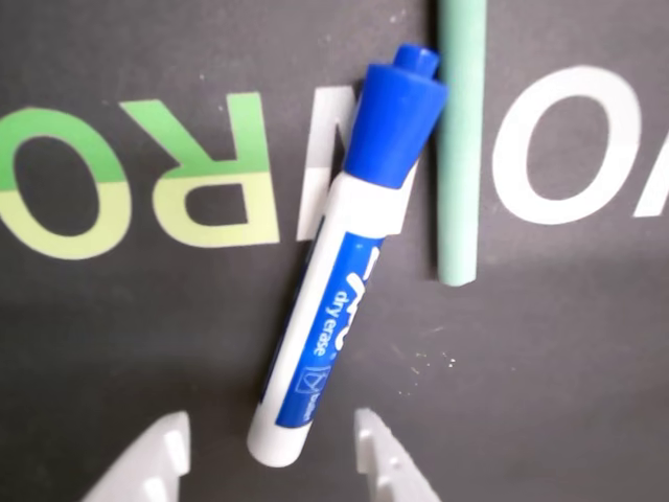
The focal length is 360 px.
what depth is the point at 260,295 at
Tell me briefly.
Around 0.109 m.
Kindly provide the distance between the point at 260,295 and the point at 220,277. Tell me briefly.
Around 0.013 m.
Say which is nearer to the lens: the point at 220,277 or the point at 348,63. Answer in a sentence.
I'd say the point at 348,63.
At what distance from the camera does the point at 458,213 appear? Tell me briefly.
Roughly 0.091 m from the viewpoint.
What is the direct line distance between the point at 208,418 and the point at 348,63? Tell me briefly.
roughly 0.121 m
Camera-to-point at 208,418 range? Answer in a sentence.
The depth is 0.128 m.
